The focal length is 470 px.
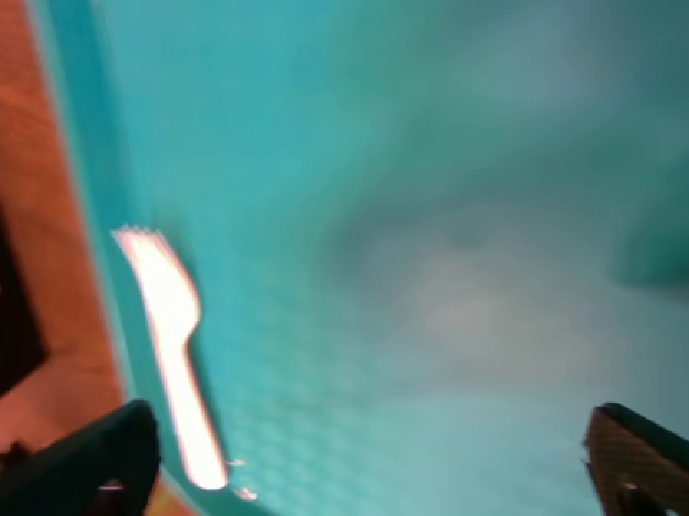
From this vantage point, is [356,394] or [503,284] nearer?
[503,284]

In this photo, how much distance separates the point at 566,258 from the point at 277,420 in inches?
5.86

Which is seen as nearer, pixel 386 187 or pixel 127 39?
pixel 386 187

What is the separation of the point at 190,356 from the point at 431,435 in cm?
12.1

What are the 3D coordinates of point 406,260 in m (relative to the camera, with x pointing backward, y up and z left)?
(-0.139, -0.001, -0.019)

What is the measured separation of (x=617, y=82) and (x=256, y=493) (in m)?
0.250

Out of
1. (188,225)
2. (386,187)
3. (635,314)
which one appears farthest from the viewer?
(188,225)

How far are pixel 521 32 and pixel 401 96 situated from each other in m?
0.033

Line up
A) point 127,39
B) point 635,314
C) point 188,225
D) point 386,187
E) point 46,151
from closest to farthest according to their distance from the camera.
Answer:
point 635,314
point 386,187
point 127,39
point 188,225
point 46,151

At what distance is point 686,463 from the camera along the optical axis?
64mm

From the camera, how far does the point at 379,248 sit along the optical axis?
0.143 meters

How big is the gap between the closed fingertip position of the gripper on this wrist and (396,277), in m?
0.058

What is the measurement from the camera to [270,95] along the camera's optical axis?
0.140 metres

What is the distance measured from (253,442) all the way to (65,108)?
0.165 meters

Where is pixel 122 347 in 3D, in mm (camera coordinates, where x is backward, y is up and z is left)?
(-225, -42, 104)

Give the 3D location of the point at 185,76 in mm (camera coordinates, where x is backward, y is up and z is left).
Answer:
(-154, 59, 51)

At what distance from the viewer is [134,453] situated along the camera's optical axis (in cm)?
8.8

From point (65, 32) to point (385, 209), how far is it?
123 mm

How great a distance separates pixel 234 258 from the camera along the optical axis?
0.179m

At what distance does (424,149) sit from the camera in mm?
122

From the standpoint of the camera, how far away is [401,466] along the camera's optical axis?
18.1cm

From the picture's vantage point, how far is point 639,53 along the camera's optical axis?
9.0cm

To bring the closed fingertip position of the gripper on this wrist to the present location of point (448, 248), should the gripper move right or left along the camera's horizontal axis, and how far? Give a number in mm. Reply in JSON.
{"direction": "right", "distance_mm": 24}

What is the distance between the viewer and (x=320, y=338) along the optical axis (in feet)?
0.569

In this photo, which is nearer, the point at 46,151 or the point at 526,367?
the point at 526,367

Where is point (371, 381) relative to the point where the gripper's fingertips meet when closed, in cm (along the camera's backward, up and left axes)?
(-7.5, -1.1, -0.4)

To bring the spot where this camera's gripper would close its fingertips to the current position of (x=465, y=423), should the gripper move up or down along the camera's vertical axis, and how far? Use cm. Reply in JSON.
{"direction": "down", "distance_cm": 2.1}
